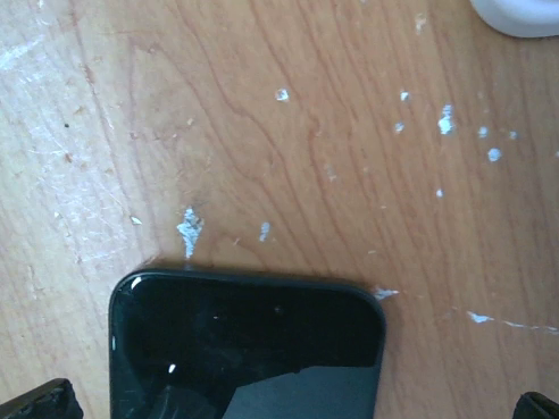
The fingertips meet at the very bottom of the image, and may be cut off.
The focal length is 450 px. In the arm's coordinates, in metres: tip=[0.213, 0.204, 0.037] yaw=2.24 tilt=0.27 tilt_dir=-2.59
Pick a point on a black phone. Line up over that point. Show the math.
Black phone: at (243, 376)
Going straight down, the gripper lands at: (294, 352)
Error right in the image ≈ -0.015 m
Error up in the image ≈ -0.007 m
Image right, in the arm's axes = (cos(yaw), sin(yaw)) = (cos(2.24), sin(2.24)) = (-0.620, 0.784)
Image up, in the arm's axes = (-sin(yaw), cos(yaw)) = (-0.784, -0.620)
Move = error right * image right + error up * image up = -0.015 * (-0.620, 0.784) + (-0.007) * (-0.784, -0.620) = (0.015, -0.007) m
Target = tip + move = (0.213, 0.204) + (0.015, -0.007) = (0.228, 0.197) m
Length of the move = sqrt(0.015^2 + (-0.007)^2) = 0.017 m
Lined up before the move (within 0.02 m)? 0.017 < 0.02, so yes
